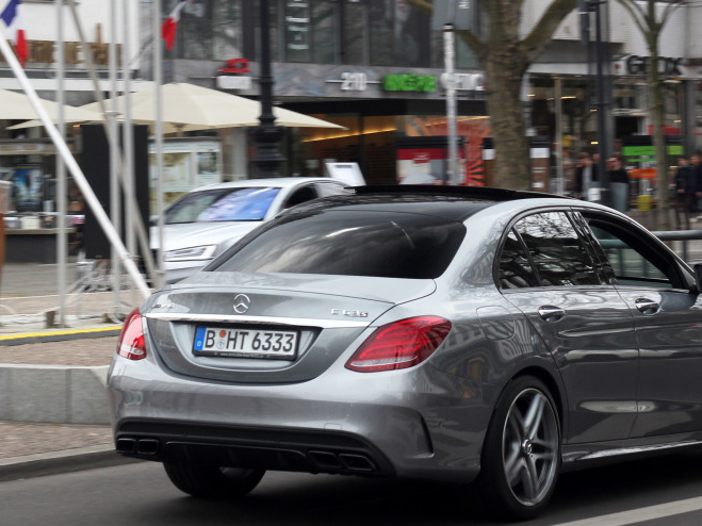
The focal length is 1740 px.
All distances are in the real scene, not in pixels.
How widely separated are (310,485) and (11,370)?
2782 millimetres

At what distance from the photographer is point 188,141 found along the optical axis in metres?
33.6

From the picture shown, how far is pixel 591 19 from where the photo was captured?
149 ft

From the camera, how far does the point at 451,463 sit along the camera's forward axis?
23.6 feet

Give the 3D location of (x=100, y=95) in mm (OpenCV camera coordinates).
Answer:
(-2034, -1363, 14195)

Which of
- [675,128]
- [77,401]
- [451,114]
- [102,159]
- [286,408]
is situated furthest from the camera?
[675,128]

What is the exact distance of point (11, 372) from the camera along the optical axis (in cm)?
1089

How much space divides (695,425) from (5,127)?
29.8 metres

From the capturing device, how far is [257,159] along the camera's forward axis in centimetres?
2190

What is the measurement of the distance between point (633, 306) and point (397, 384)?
1.82 metres

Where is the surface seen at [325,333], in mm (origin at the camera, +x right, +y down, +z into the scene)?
(-105, 293, 7179)

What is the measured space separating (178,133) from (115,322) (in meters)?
20.2

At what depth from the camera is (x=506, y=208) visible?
8.09 metres

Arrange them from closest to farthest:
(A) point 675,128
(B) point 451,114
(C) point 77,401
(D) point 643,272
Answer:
(D) point 643,272 < (C) point 77,401 < (B) point 451,114 < (A) point 675,128

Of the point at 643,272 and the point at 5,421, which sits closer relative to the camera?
the point at 643,272

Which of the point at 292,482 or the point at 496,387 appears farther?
the point at 292,482

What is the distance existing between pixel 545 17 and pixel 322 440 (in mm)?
17051

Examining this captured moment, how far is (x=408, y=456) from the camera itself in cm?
704

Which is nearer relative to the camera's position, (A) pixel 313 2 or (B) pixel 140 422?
(B) pixel 140 422

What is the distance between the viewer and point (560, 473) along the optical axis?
7912mm

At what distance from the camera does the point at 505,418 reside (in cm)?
742

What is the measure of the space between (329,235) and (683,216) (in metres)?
31.7

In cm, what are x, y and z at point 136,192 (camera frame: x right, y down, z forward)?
(-186, -62, 1517)
